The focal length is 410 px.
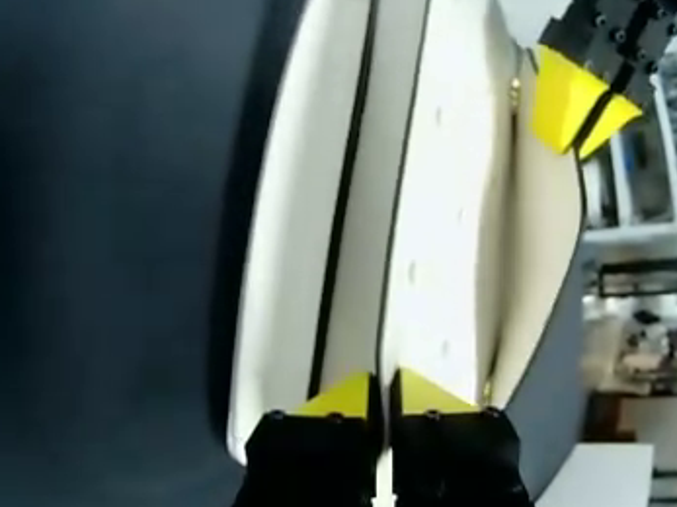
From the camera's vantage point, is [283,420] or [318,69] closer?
[283,420]

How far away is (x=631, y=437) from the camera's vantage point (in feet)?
9.446

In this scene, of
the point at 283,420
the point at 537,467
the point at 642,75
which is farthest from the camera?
the point at 537,467

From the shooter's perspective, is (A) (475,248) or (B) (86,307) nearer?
(B) (86,307)

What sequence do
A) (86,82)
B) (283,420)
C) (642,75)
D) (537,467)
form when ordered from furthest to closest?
(537,467)
(642,75)
(86,82)
(283,420)

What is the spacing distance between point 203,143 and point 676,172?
260.7 centimetres

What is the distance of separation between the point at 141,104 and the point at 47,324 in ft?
0.250

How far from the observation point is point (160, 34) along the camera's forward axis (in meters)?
0.124

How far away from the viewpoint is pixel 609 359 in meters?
3.224

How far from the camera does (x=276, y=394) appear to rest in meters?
0.136

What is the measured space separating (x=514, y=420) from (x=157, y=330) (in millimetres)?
343

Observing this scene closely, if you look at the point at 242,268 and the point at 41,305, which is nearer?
the point at 41,305

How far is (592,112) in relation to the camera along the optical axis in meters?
0.148

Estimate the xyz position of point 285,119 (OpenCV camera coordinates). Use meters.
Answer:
(-0.019, -0.047, 0.141)

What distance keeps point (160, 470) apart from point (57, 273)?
72 mm

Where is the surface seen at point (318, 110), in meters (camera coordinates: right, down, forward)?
(-0.008, -0.051, 0.143)

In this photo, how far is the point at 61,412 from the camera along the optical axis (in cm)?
9.7

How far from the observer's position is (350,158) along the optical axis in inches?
5.38

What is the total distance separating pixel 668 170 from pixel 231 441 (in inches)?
105.10

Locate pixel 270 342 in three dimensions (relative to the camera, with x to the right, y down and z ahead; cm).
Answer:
(-2.3, 3.0, 13.6)

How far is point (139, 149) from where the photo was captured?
12.2cm

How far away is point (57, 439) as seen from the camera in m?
0.095

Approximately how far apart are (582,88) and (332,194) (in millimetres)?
103
